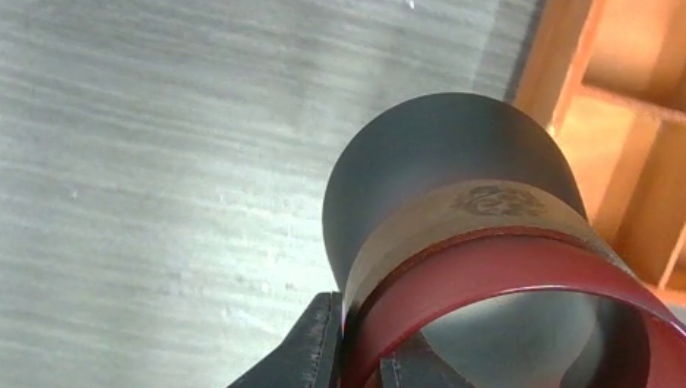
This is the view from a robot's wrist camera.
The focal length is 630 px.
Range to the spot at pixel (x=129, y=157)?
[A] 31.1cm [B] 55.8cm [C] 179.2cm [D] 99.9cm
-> [A] 31.1cm
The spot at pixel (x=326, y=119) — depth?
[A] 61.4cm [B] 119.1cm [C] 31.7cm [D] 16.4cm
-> [C] 31.7cm
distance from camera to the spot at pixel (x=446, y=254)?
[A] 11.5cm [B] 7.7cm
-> [A] 11.5cm
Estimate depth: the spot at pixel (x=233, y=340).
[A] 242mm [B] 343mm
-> [B] 343mm
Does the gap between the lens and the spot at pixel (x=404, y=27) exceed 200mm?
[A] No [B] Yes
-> [B] Yes
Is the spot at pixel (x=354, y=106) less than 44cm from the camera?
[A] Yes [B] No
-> [A] Yes
